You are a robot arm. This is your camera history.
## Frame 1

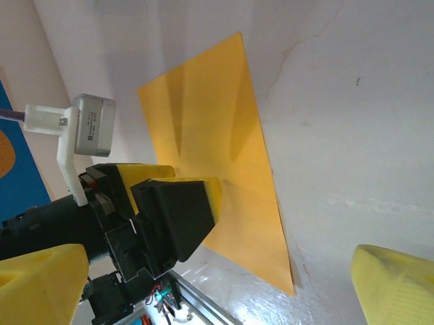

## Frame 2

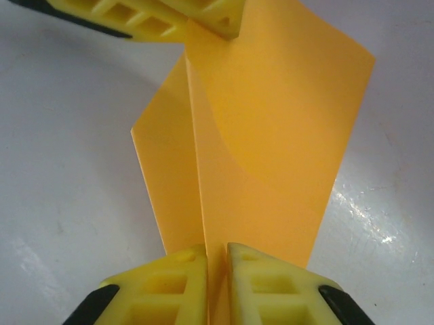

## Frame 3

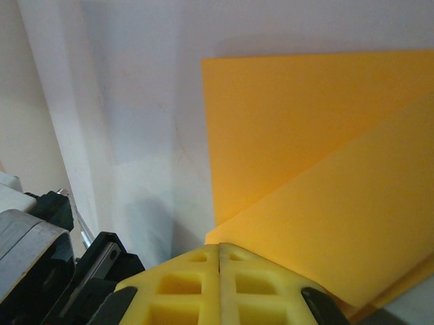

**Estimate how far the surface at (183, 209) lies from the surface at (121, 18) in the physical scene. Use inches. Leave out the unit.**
4.3

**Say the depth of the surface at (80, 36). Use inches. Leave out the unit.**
8.7

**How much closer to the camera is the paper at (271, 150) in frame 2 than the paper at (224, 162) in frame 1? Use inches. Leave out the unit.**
4.0

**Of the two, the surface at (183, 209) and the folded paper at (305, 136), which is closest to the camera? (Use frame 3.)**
folded paper at (305, 136)

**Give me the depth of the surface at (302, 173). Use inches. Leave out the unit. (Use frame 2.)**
4.9

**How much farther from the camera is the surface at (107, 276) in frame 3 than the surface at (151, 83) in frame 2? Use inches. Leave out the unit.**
1.0

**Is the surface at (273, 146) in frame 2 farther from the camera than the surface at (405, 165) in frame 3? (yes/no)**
Yes

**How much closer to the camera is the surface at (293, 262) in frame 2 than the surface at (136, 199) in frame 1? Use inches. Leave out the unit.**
2.5

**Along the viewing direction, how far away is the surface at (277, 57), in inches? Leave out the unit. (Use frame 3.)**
2.7

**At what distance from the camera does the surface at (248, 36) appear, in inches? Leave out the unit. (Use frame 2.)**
5.5

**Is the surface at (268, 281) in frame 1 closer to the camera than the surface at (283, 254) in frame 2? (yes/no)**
No

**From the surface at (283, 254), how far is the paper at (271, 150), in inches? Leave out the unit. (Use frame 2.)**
1.9

